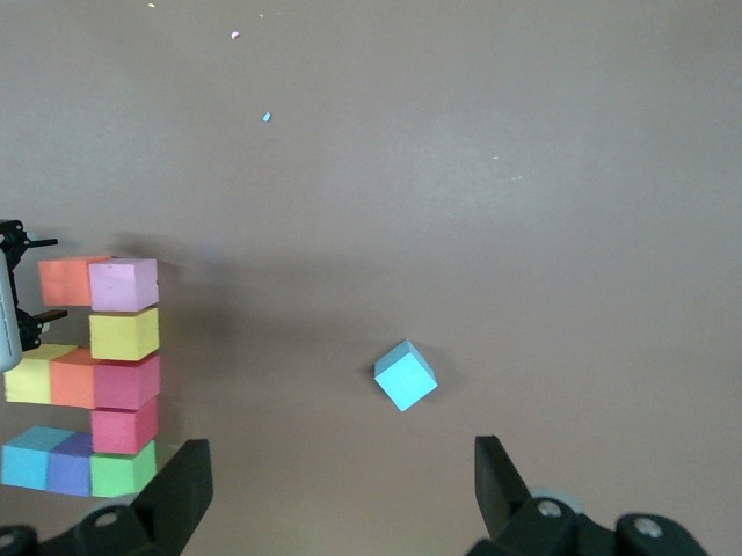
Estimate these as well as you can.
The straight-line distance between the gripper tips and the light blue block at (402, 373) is forty-two centimetres.
